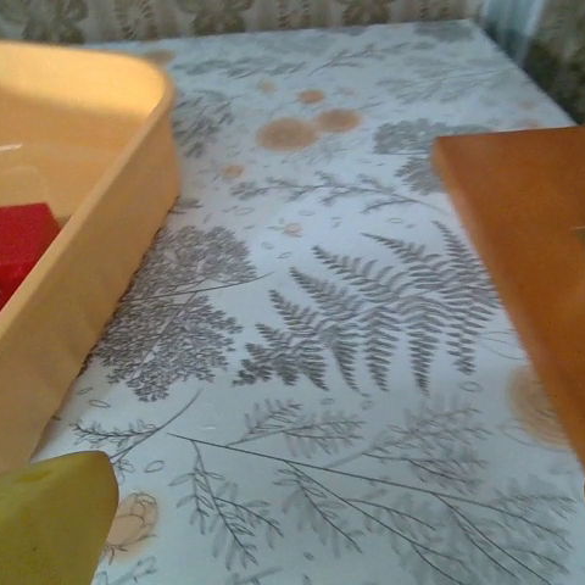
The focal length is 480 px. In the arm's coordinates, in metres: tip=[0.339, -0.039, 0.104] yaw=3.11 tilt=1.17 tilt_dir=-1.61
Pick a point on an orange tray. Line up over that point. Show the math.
Orange tray: at (62, 127)
Going straight down, the gripper lands at: (344, 574)
Error right in the picture ~ -0.168 m
Error up in the picture ~ 0.231 m
Picture right, in the arm's axes = (cos(yaw), sin(yaw)) = (cos(3.11), sin(3.11)) = (-1.000, 0.032)
Picture up, in the arm's axes = (-sin(yaw), cos(yaw)) = (-0.032, -1.000)
Move = error right * picture right + error up * picture up = -0.168 * (-1.000, 0.032) + 0.231 * (-0.032, -1.000) = (0.161, -0.236) m
New position = tip + move = (0.339, -0.039) + (0.161, -0.236) = (0.500, -0.275) m
Length of the move = sqrt(0.161**2 + (-0.236)**2) = 0.286 m
Lined up already (within 0.02 m)? 0.286 >= 0.02, so no
